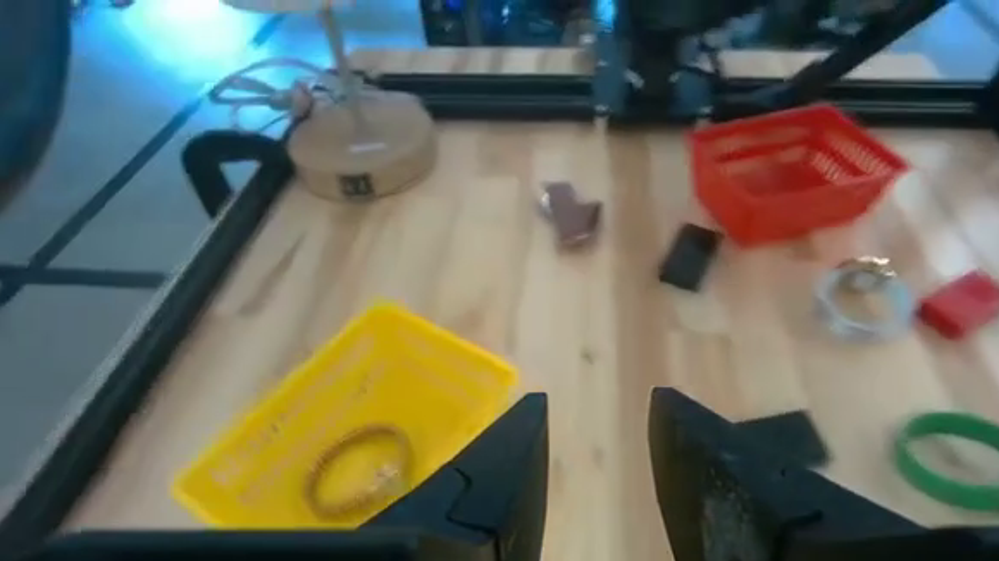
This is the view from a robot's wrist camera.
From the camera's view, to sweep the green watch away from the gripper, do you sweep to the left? no
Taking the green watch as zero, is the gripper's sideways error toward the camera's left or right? left
